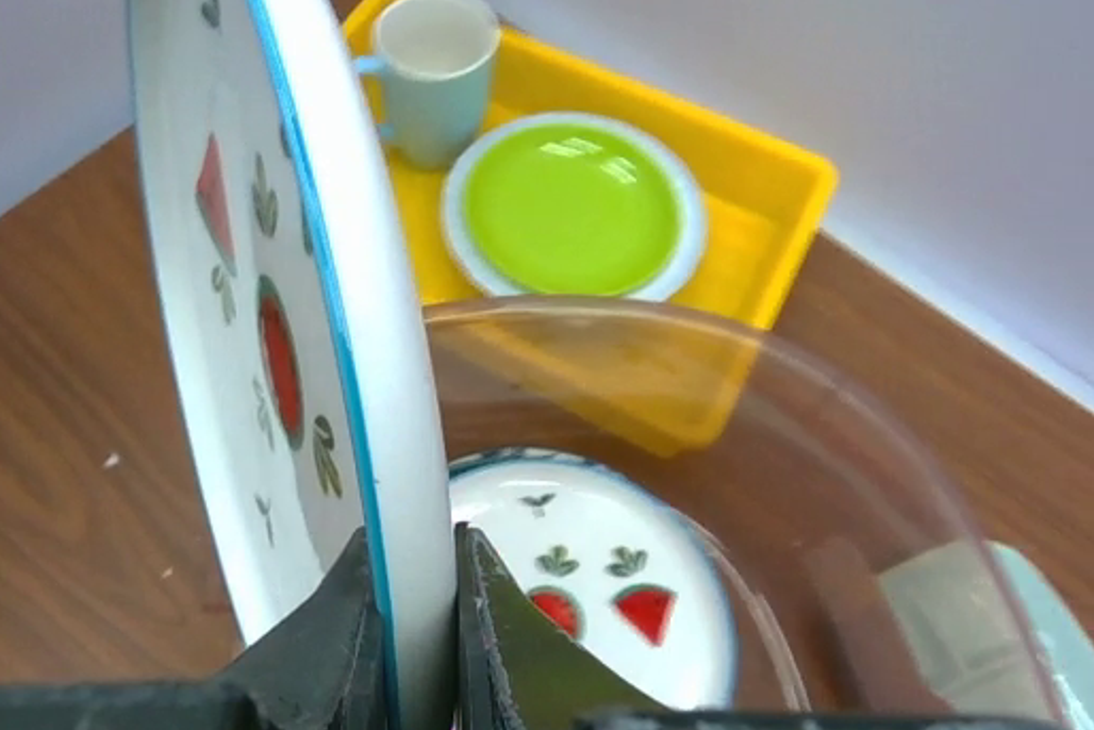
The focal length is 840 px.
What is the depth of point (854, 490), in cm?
41.1
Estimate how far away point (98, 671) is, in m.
0.493
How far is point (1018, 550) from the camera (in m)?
0.523
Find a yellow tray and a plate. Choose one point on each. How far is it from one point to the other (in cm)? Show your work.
Yellow tray: pixel (767, 190), depth ≈ 59.9 cm
Plate: pixel (565, 205), depth ≈ 58.6 cm
Offset in the image plane ≈ 14.9 cm
Depth offset = 59.9 − 58.6 = 1.3 cm
Total distance = √(offset in the image plane² + depth offset²) = √(14.9² + 1.3²) = 15.0 cm
